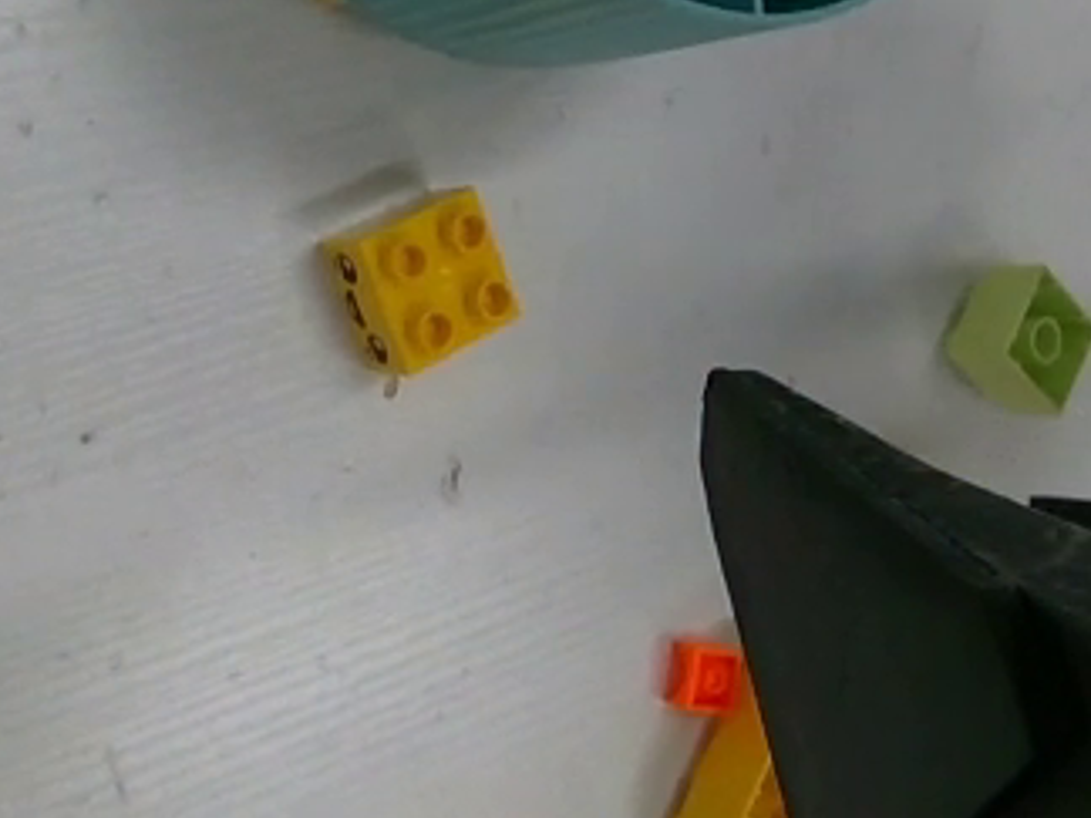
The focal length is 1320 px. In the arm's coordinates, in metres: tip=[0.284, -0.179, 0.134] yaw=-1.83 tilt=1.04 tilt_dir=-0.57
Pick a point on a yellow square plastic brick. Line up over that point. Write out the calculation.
Yellow square plastic brick: pixel (422, 274)
Where the gripper would land: (32, 380)
Offset right in the image ≈ 0.077 m
Offset up in the image ≈ 0.021 m
Image right, in the arm's axes = (cos(yaw), sin(yaw)) = (cos(-1.83), sin(-1.83)) = (-0.256, -0.967)
Image up, in the arm's axes = (-sin(yaw), cos(yaw)) = (0.967, -0.256)
Move = offset right × image right + offset up × image up = 0.077 × (-0.256, -0.967) + 0.021 × (0.967, -0.256) = (0.001, -0.080) m
New position = tip + move = (0.284, -0.179) + (0.001, -0.080) = (0.285, -0.259) m
Distance to move = √(0.001² + (-0.080)²) = 0.080 m
Lined up before the move (within 0.02 m)? 0.080 ≥ 0.02, so no
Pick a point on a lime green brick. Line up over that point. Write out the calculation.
Lime green brick: pixel (1021, 338)
Where the gripper would land: (32, 380)
Offset right in the image ≈ 0.276 m
Offset up in the image ≈ 0.008 m
Image right, in the arm's axes = (cos(yaw), sin(yaw)) = (cos(-1.83), sin(-1.83)) = (-0.256, -0.967)
Image up, in the arm's axes = (-sin(yaw), cos(yaw)) = (0.967, -0.256)
Move = offset right × image right + offset up × image up = 0.276 × (-0.256, -0.967) + 0.008 × (0.967, -0.256) = (-0.063, -0.269) m
New position = tip + move = (0.284, -0.179) + (-0.063, -0.269) = (0.221, -0.448) m
Distance to move = √((-0.063)² + (-0.269)²) = 0.276 m
Lined up before the move (within 0.02 m)? 0.276 ≥ 0.02, so no
